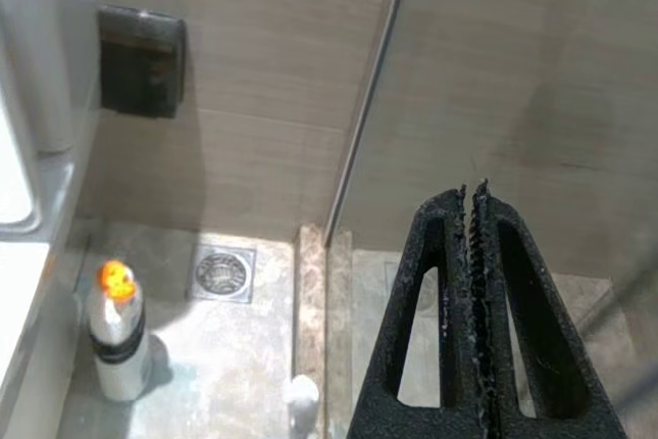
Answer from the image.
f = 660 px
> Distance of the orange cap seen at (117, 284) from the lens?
That's 709 mm.
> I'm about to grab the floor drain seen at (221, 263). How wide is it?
Just about 92 mm.
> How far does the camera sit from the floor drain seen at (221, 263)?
I'd say 1073 mm.
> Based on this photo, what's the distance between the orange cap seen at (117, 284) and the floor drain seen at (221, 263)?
That's roughly 365 mm.
